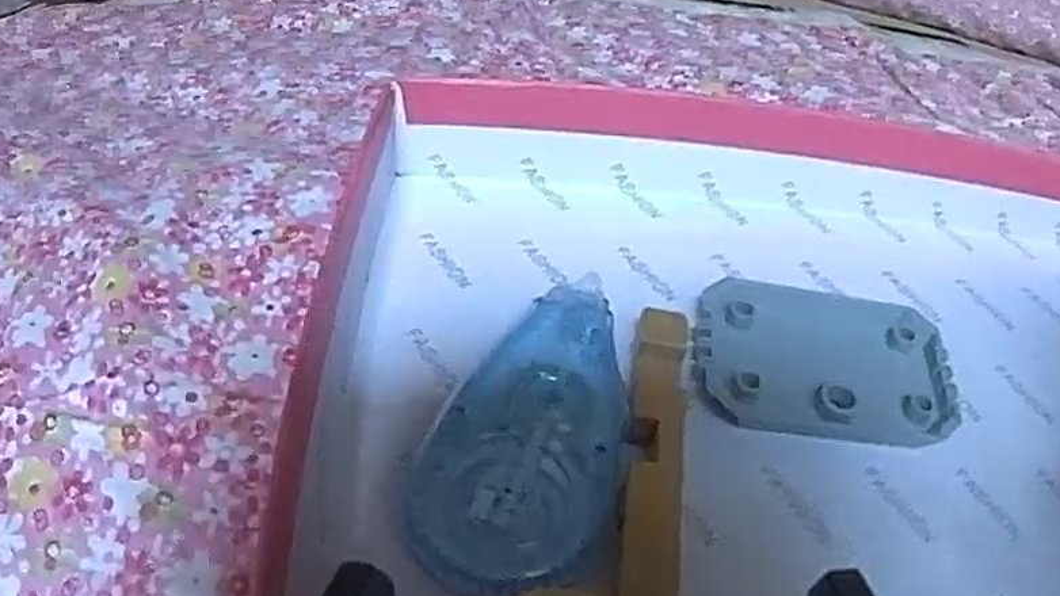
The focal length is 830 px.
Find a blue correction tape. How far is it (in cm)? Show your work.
Position in the image: (513, 453)
Edge pixels: (450, 395), (617, 500)
Apparent size = √((617 - 450)² + (500 - 395)²) = 197 px
Real size ≈ 4.0 cm
Distance from the camera = focal length · real size / apparent size = 830 · 4.0 / 197 = 16.9 cm
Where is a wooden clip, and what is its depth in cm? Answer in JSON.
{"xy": [655, 457], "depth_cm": 17.3}
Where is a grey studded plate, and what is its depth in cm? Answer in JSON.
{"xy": [824, 363], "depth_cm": 20.1}
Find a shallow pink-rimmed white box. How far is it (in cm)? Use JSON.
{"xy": [339, 243], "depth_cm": 17.6}
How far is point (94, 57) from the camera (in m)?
0.344
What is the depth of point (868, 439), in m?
0.193
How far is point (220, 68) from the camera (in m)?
0.326
